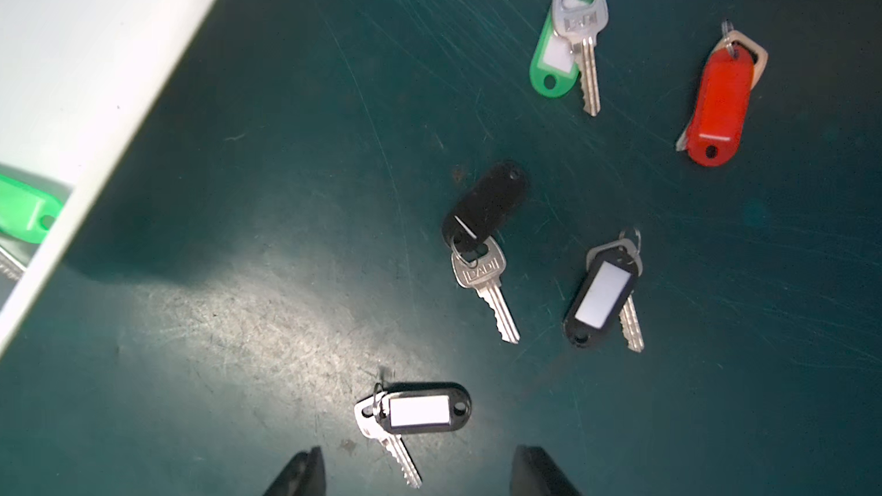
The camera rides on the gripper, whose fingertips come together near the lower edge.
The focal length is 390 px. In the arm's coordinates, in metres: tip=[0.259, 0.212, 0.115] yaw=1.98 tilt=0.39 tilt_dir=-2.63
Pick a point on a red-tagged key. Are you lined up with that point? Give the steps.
Red-tagged key: pixel (721, 103)
Spot straight below the gripper: (426, 358)
Offset right in the picture ≈ 0.133 m
Offset up in the picture ≈ 0.115 m
Picture right, in the arm's axes = (cos(yaw), sin(yaw)) = (cos(1.98), sin(1.98)) = (-0.398, 0.917)
Picture up, in the arm's axes = (-sin(yaw), cos(yaw)) = (-0.917, -0.398)
Move = offset right · picture right + offset up · picture up = 0.133 · (-0.398, 0.917) + 0.115 · (-0.917, -0.398) = (-0.158, 0.076) m
New position = tip + move = (0.259, 0.212) + (-0.158, 0.076) = (0.101, 0.288) m
Distance to move = √((-0.158)² + 0.076²) = 0.175 m
Lined up (within 0.02 m)? 0.175 ≥ 0.02, so no
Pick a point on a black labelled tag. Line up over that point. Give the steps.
Black labelled tag: pixel (420, 412)
Spot straight below the gripper: (426, 358)
Offset right in the picture ≈ -0.003 m
Offset up in the picture ≈ -0.026 m
Picture right, in the arm's axes = (cos(yaw), sin(yaw)) = (cos(1.98), sin(1.98)) = (-0.398, 0.917)
Picture up, in the arm's axes = (-sin(yaw), cos(yaw)) = (-0.917, -0.398)
Move = offset right · picture right + offset up · picture up = -0.003 · (-0.398, 0.917) + (-0.026) · (-0.917, -0.398) = (0.025, 0.008) m
New position = tip + move = (0.259, 0.212) + (0.025, 0.008) = (0.284, 0.220) m
Distance to move = √(0.025² + 0.008²) = 0.026 m
Lined up already (within 0.02 m)? 0.026 ≥ 0.02, so no
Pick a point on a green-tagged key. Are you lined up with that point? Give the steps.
Green-tagged key: pixel (562, 47)
Spot straight below the gripper: (426, 358)
Offset right in the picture ≈ 0.062 m
Offset up in the picture ≈ 0.140 m
Picture right, in the arm's axes = (cos(yaw), sin(yaw)) = (cos(1.98), sin(1.98)) = (-0.398, 0.917)
Picture up, in the arm's axes = (-sin(yaw), cos(yaw)) = (-0.917, -0.398)
Move = offset right · picture right + offset up · picture up = 0.062 · (-0.398, 0.917) + 0.140 · (-0.917, -0.398) = (-0.153, 0.001) m
New position = tip + move = (0.259, 0.212) + (-0.153, 0.001) = (0.106, 0.213) m
Distance to move = √((-0.153)² + 0.001²) = 0.153 m
Lined up (within 0.02 m)? 0.153 ≥ 0.02, so no
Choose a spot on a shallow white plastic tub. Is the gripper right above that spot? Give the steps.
Shallow white plastic tub: pixel (6, 19)
Spot straight below the gripper: (426, 358)
Offset right in the picture ≈ -0.186 m
Offset up in the picture ≈ 0.146 m
Picture right, in the arm's axes = (cos(yaw), sin(yaw)) = (cos(1.98), sin(1.98)) = (-0.398, 0.917)
Picture up, in the arm's axes = (-sin(yaw), cos(yaw)) = (-0.917, -0.398)
Move = offset right · picture right + offset up · picture up = -0.186 · (-0.398, 0.917) + 0.146 · (-0.917, -0.398) = (-0.060, -0.229) m
New position = tip + move = (0.259, 0.212) + (-0.060, -0.229) = (0.199, -0.017) m
Distance to move = √((-0.060)² + (-0.229)²) = 0.237 m
Lined up (within 0.02 m)? 0.237 ≥ 0.02, so no
